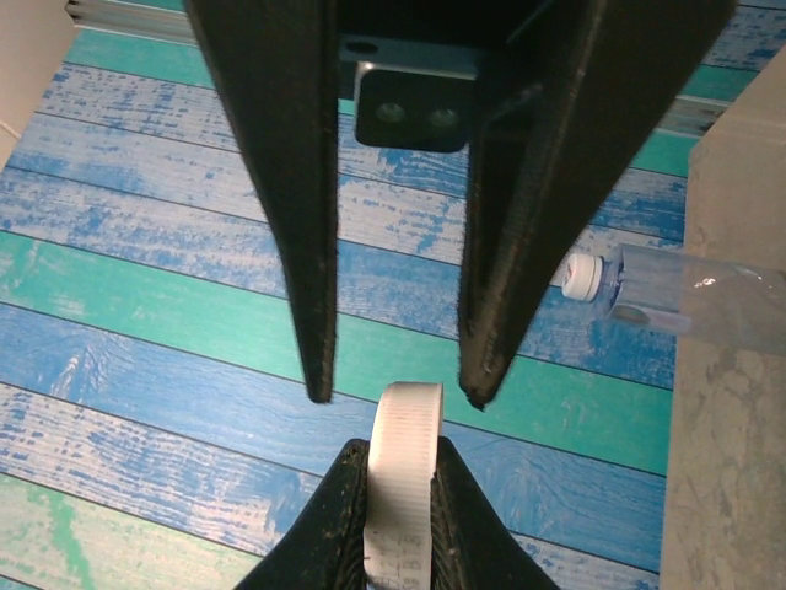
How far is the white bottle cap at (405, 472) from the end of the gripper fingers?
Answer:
2 centimeters
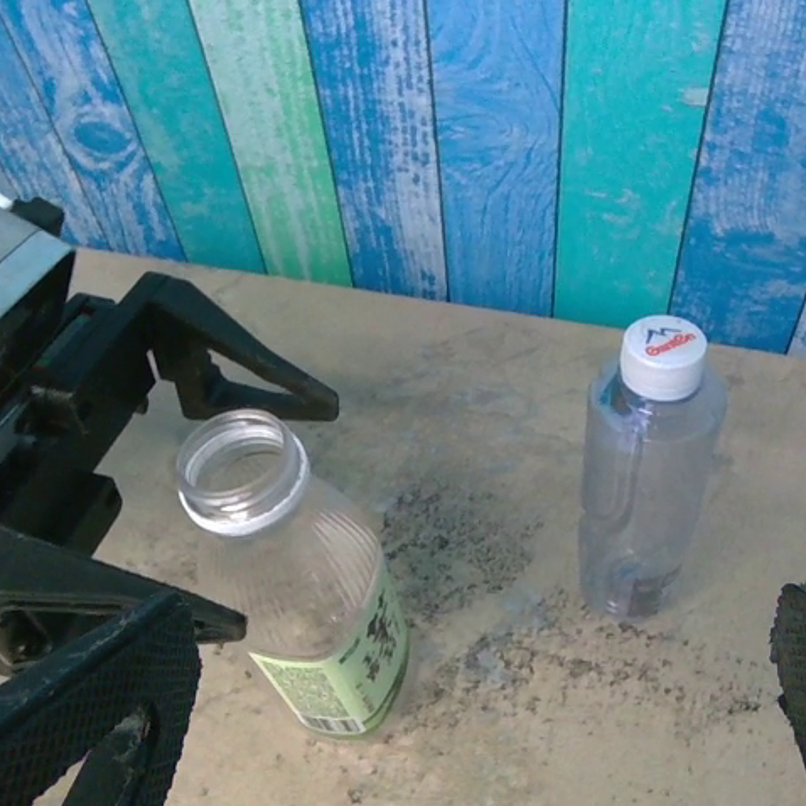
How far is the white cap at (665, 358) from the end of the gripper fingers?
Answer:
17 centimeters
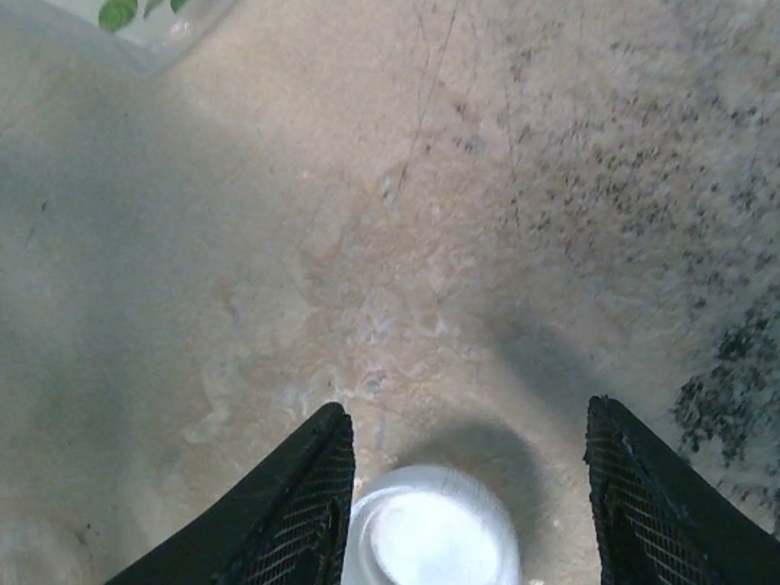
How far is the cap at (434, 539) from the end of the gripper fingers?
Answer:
5 centimeters
